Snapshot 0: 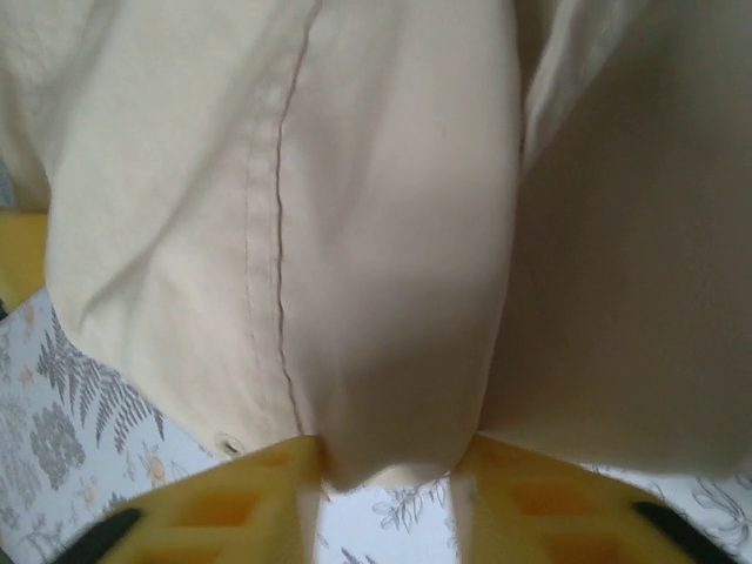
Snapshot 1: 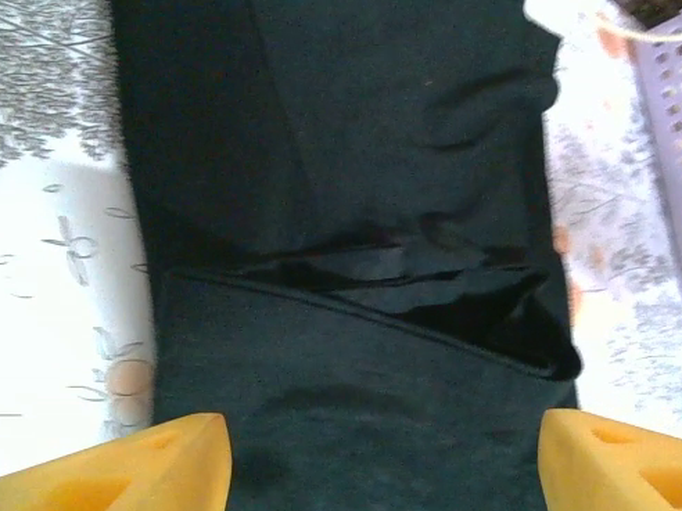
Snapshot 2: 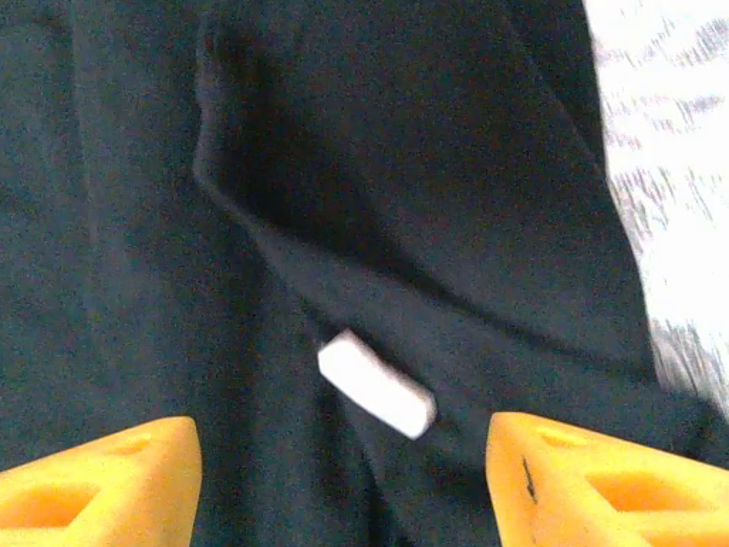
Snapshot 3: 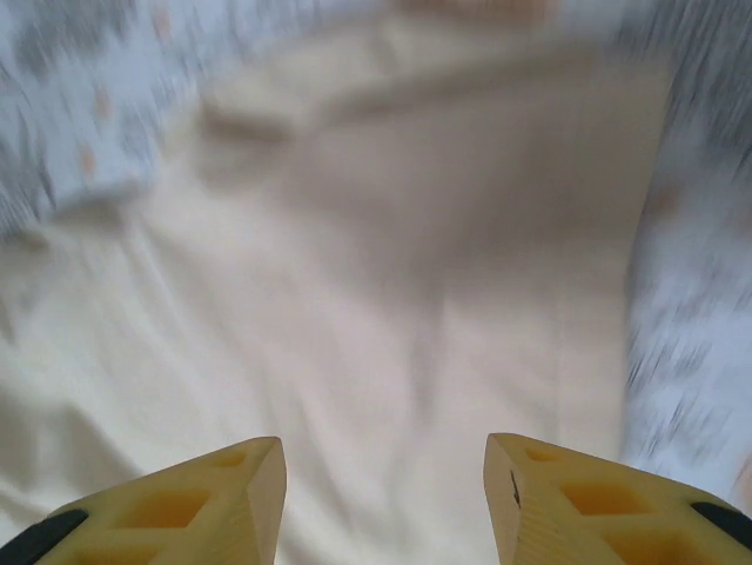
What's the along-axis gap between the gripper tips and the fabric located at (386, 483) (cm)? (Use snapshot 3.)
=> 7.6
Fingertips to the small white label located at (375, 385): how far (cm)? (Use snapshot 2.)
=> 6.3
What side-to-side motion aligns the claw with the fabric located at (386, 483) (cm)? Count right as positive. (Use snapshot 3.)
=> 0.2
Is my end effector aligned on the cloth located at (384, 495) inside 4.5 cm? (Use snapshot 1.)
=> no
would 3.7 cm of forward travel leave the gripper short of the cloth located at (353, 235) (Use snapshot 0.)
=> no
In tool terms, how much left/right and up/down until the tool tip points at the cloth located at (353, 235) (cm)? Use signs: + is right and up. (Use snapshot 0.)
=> (-0.6, 4.1)
